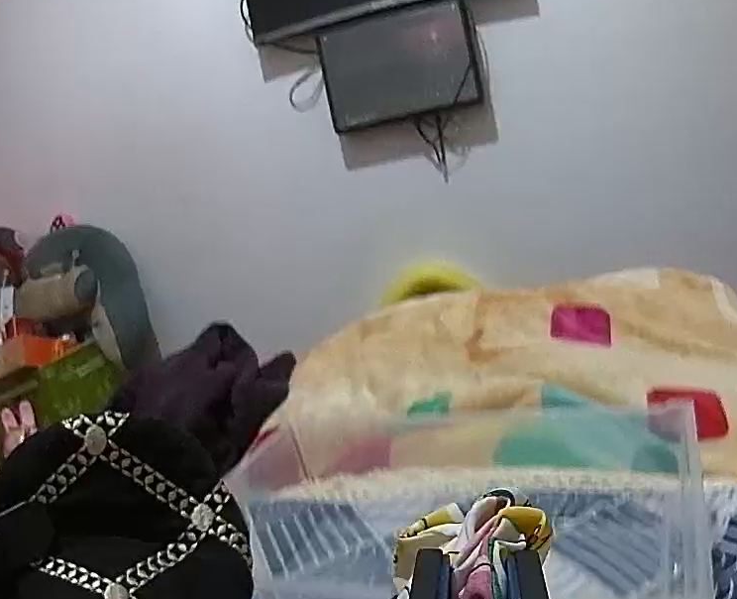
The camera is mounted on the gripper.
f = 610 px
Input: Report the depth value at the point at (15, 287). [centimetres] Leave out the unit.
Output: 180.2
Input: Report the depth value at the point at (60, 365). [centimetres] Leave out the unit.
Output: 157.7
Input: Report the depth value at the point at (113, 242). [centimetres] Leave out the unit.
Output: 180.6
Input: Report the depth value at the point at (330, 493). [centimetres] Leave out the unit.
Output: 43.5
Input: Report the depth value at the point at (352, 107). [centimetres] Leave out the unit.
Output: 153.6
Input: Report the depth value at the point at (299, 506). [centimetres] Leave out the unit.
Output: 42.9
